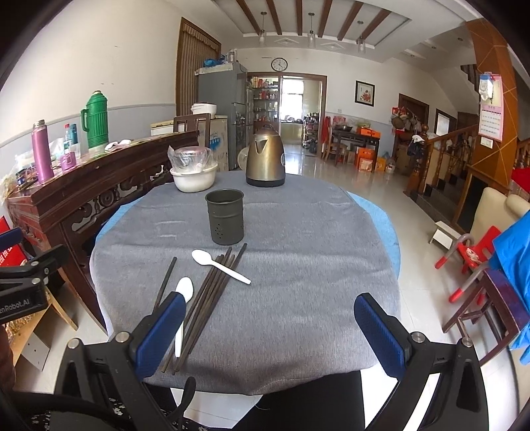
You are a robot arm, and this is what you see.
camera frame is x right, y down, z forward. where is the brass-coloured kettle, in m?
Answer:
(-0.010, -0.264, 0.697)
